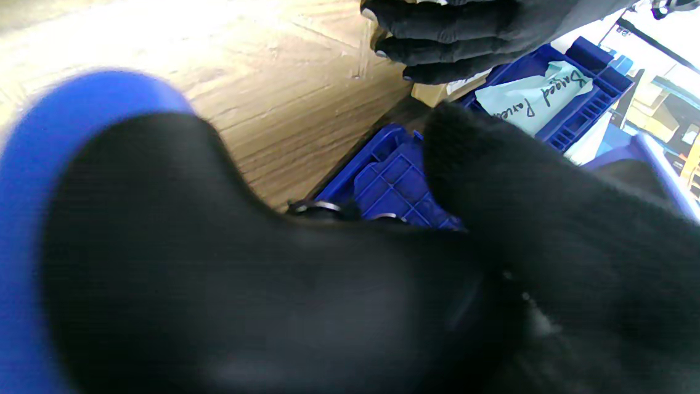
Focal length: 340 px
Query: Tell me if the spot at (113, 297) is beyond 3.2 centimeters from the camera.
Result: yes
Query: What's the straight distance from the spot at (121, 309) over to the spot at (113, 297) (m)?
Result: 0.003
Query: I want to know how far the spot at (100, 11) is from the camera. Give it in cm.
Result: 12.6
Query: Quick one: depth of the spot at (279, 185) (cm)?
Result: 30.1
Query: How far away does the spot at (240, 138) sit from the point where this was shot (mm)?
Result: 226
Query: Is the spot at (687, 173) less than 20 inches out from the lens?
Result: no
